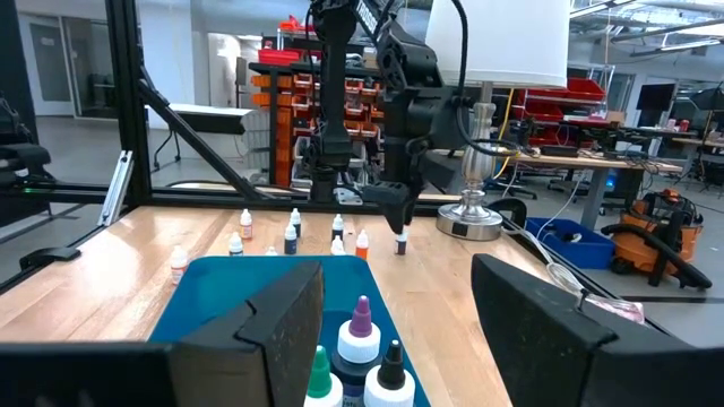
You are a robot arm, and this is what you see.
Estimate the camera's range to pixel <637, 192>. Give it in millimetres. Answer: About 2942 mm.
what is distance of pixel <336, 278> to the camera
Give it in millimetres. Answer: I'd say 424 mm.
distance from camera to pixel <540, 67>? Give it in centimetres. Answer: Estimated at 54.9 cm.
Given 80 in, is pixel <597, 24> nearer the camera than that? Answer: nope
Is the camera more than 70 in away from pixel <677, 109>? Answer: yep
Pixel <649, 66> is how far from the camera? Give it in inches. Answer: 175.5 in from the camera.
